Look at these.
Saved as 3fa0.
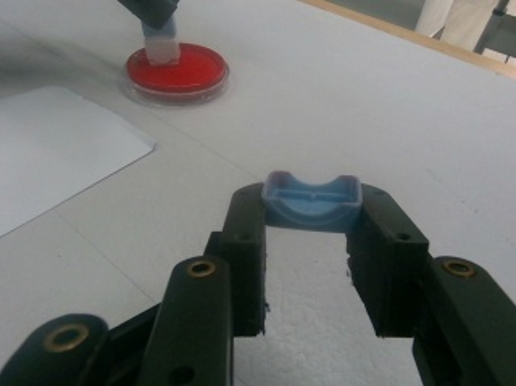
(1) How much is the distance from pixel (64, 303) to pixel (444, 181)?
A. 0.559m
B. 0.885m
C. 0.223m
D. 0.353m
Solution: C
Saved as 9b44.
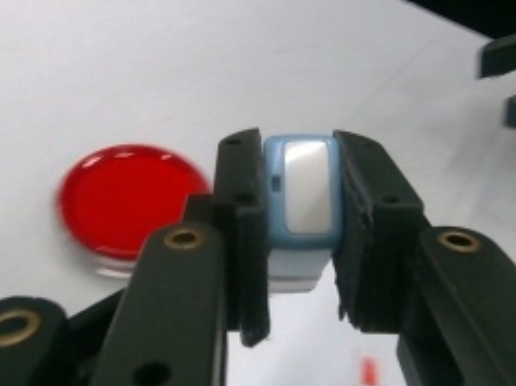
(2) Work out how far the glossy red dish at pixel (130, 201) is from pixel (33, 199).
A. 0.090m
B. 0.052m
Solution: B
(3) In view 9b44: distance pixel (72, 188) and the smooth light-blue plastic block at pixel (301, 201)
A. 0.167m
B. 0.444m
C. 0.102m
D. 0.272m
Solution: A
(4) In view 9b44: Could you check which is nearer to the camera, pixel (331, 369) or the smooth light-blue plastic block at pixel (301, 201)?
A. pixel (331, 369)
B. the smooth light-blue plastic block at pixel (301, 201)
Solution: B
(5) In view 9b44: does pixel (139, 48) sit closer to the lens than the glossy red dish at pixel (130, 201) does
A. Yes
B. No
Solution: B
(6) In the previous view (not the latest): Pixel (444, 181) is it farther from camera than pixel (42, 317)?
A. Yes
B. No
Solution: A
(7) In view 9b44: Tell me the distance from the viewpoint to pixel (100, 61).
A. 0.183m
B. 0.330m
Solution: B
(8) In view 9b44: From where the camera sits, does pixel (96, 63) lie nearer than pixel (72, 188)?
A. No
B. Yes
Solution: A
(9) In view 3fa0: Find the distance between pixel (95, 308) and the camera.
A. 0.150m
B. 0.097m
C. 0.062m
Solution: A
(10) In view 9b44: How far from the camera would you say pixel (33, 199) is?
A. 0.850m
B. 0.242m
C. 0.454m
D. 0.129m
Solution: B
